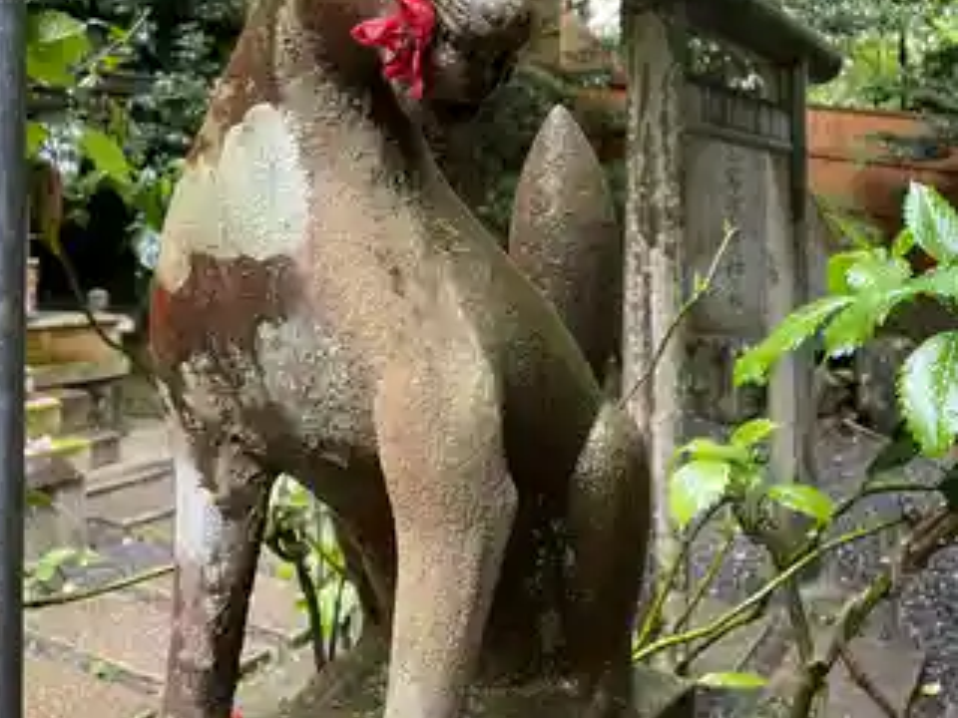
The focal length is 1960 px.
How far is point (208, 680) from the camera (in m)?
1.093
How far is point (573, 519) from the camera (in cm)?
112.7
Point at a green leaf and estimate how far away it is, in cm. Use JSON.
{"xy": [785, 339], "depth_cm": 118.7}
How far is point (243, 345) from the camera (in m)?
1.064
